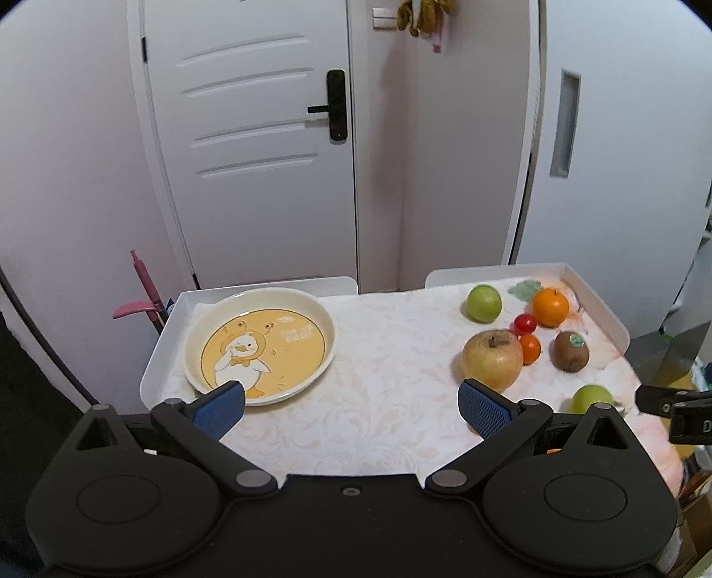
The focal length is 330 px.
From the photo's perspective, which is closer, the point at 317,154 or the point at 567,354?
the point at 567,354

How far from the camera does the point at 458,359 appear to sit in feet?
1.31

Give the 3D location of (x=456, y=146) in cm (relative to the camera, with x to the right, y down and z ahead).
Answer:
(24.7, -38.0, 68.9)

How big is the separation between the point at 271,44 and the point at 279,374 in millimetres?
1123

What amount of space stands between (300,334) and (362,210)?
993mm

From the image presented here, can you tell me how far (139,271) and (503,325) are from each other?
622 mm

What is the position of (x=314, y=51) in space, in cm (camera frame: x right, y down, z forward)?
(-13.0, -89.4, 89.9)

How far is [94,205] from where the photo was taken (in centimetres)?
73.7

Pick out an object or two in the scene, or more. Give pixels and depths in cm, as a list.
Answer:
- green fruit [484,303]: 42.7 cm
- desk [382,355]: 40.8 cm

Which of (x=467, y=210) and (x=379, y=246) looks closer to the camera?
(x=467, y=210)

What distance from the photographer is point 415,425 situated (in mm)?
328

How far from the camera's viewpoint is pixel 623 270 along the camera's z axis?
0.64 meters

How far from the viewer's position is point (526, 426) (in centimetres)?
7.9

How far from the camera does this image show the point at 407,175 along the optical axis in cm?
117.5

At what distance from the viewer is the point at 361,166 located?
47.15 inches

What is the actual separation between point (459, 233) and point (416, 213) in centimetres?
39.0

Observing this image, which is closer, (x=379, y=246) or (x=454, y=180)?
(x=454, y=180)

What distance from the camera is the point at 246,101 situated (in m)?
0.99
